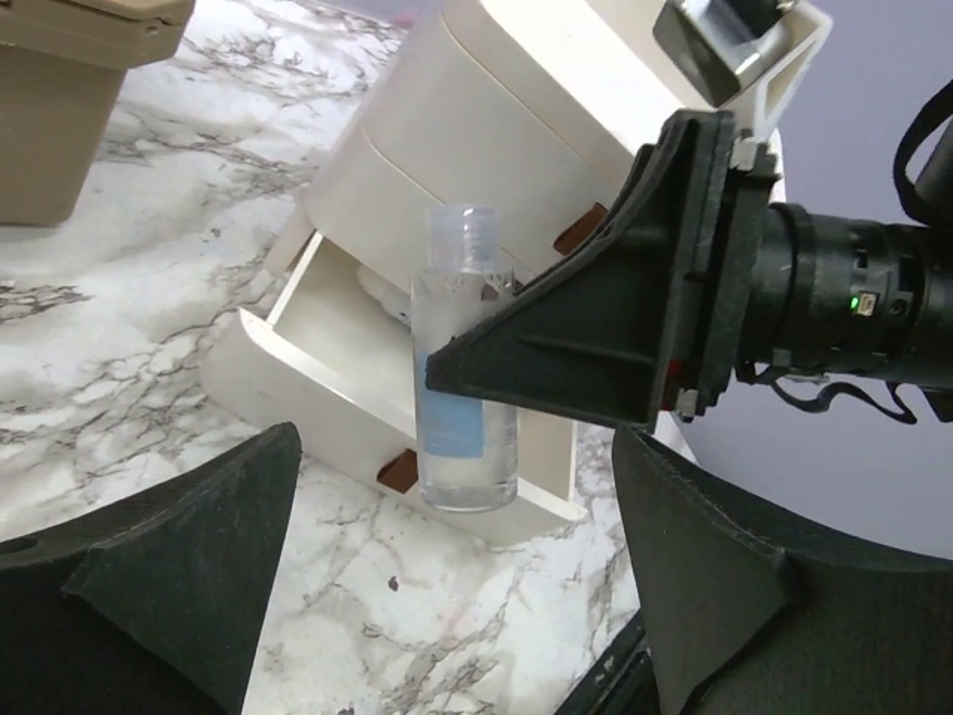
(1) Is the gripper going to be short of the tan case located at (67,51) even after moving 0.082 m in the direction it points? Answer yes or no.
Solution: yes
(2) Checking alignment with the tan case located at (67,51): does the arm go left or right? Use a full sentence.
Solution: For alignment with the tan case located at (67,51), the direction of travel is left.
